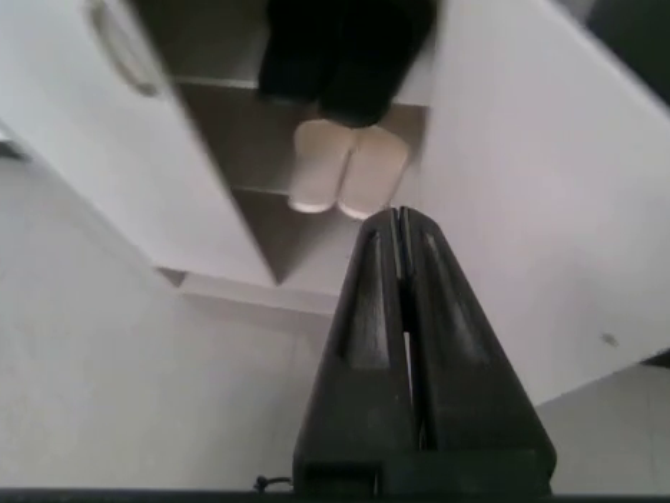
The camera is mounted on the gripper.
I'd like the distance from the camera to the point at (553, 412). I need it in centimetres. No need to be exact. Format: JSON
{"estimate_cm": 87}

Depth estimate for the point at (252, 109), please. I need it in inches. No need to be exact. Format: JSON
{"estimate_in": 30}

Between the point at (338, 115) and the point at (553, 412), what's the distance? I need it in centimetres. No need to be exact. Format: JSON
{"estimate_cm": 72}

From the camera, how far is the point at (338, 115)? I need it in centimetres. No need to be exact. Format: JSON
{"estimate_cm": 49}

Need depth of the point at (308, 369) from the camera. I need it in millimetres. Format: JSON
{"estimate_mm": 950}

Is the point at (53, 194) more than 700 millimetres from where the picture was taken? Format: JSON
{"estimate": true}

